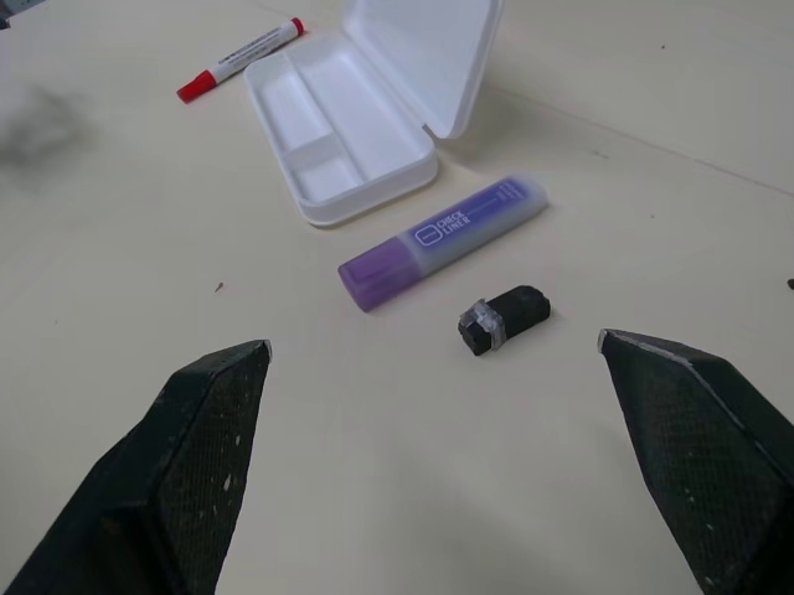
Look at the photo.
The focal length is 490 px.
Input: Give me the range from the camera to the red marker. In centimeters, please.
Output: 42.3 centimetres
Input: Give me the range from the camera to the purple highlighter. In centimeters, please.
Output: 24.0 centimetres
Input: Give me the range from the camera to the lid located at (434, 73). In centimeters, please.
Output: 28.2 centimetres
Input: How wide is the purple highlighter, so I know how far to open the claw in centimeters?
Output: 2.5 centimetres
Input: How long is the purple highlighter please in centimeters?
Output: 11.3 centimetres
